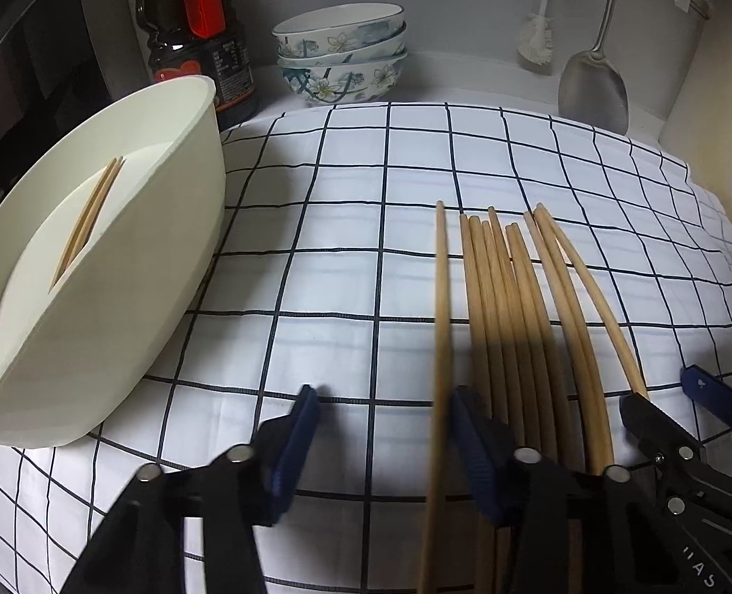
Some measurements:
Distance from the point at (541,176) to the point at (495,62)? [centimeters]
20.2 centimeters.

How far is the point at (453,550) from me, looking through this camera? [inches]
3.6 inches.

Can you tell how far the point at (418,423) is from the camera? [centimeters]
12.1 centimeters.

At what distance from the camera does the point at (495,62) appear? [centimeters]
28.3 centimeters.

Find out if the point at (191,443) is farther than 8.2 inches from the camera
No.

